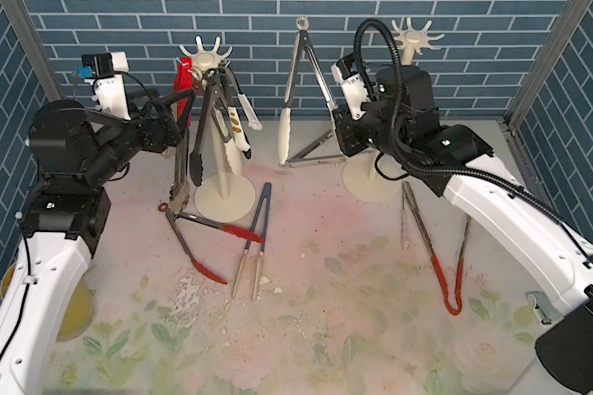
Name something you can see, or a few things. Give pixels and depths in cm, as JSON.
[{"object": "blue wooden tip tongs", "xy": [267, 187], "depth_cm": 108.4}, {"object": "black silicone tongs", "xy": [218, 84], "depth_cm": 75.8}, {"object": "red tip grey tongs", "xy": [243, 233], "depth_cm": 100.4}, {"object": "steel tongs red handles", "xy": [456, 308], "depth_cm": 90.5}]
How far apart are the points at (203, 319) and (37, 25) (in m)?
0.745
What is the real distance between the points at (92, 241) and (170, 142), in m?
0.168
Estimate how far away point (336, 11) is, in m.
1.026
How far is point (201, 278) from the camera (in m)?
0.943
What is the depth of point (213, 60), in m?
0.758
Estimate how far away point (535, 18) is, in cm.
105.6
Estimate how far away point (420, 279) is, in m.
0.948
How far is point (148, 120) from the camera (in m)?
0.608
